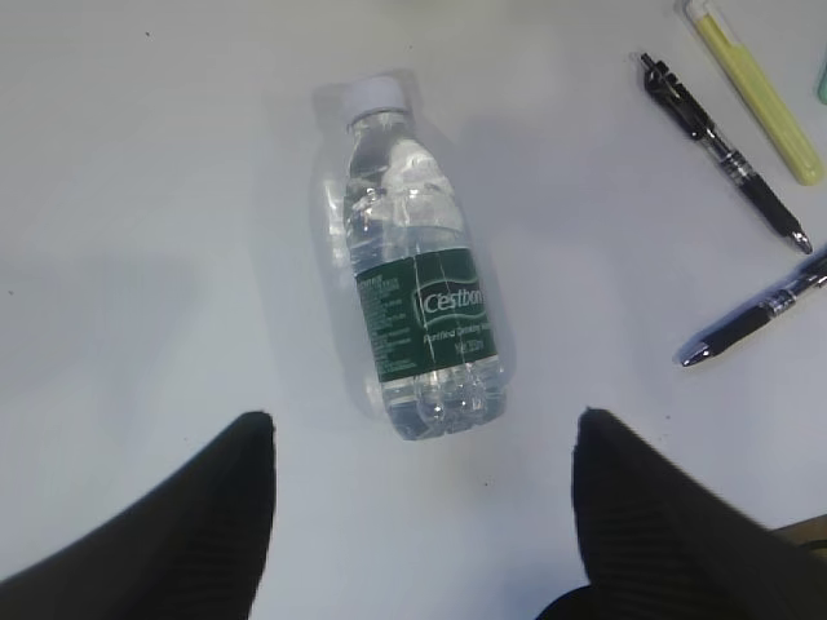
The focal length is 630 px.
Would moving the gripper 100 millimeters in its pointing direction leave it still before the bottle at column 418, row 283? Yes
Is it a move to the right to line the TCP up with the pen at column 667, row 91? Yes
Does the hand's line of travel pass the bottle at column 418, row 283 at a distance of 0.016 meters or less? No
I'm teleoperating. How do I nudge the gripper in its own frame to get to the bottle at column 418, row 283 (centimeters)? Go 0.2 centimeters to the left, 2.8 centimeters down and 16.7 centimeters forward.
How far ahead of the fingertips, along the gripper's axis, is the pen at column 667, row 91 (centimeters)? 27.6 centimeters more.
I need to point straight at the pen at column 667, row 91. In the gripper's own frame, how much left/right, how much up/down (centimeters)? To line the gripper up with the pen at column 667, row 91 in its own frame, it should move 13.8 centimeters to the right and 4.8 centimeters up.
